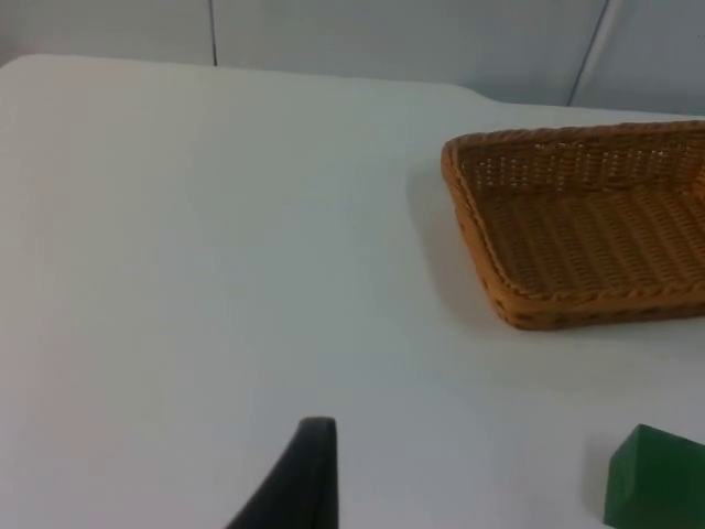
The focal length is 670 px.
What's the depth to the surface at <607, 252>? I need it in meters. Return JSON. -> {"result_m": 0.581}
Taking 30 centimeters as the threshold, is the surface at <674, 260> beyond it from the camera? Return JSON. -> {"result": true}
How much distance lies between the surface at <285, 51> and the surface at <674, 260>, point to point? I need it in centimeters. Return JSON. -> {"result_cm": 43.3}
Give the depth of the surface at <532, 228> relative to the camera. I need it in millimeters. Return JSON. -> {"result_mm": 592}
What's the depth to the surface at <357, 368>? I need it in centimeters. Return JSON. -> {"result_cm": 49.2}
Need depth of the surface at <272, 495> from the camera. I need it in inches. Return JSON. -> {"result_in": 3.5}
